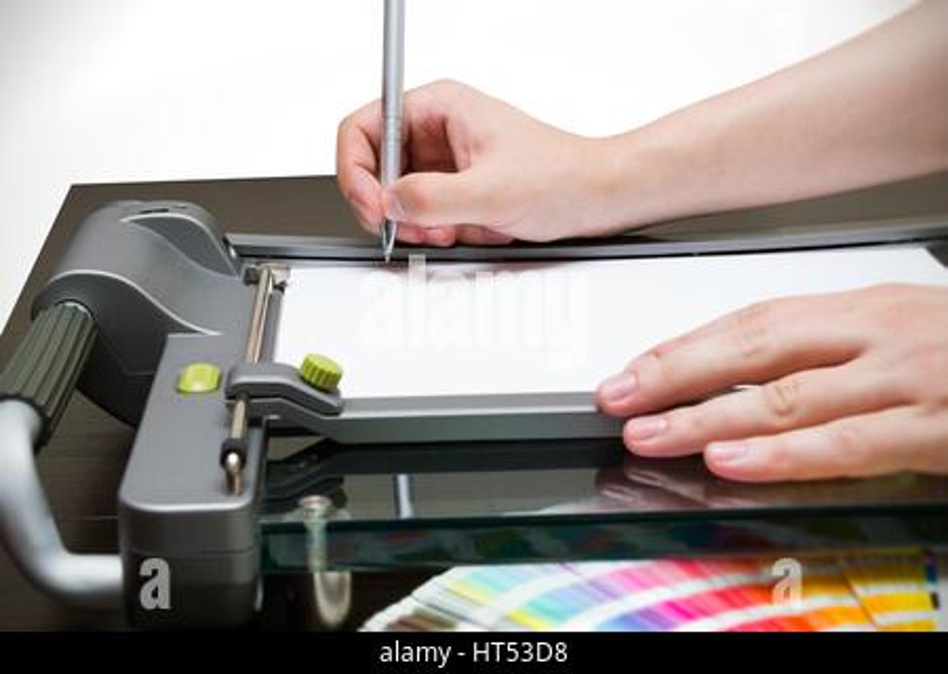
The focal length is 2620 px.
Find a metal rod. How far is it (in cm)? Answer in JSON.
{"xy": [241, 401], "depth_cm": 105.7}
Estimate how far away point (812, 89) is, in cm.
126.3
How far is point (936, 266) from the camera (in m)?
1.195
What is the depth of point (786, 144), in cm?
127.1
